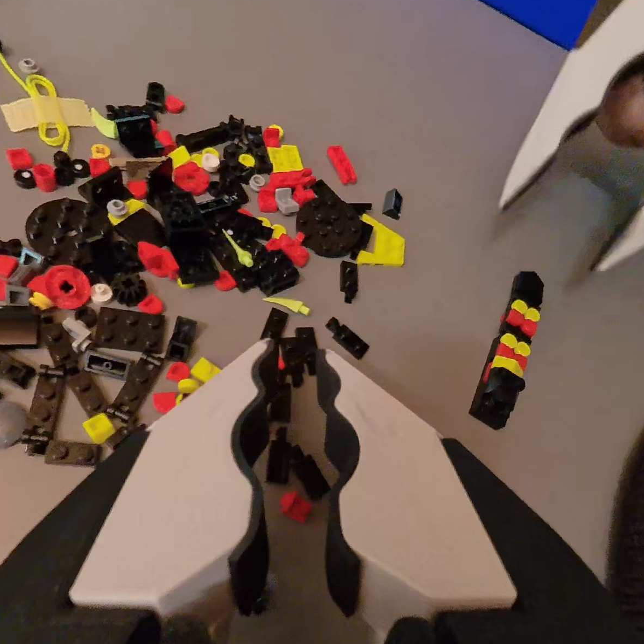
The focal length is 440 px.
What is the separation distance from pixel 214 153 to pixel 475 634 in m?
0.22

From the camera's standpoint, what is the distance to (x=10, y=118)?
20.0cm

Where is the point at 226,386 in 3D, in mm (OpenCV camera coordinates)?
(-24, 17, 109)

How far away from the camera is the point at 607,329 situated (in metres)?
0.27

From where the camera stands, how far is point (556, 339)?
24.9 centimetres

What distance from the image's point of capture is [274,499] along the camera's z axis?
157 millimetres

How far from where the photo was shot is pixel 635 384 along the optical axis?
0.25m

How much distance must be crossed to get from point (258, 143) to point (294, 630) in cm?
22.0

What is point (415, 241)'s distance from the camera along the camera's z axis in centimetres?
24.9

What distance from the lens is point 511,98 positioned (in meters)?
0.35

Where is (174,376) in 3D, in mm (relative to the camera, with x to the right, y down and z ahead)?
(-57, 22, 165)

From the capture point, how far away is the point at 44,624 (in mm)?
53

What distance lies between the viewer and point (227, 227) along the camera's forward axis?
0.21 meters

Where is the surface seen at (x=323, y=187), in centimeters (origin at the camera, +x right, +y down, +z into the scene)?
(0.0, -6.6, 24.0)
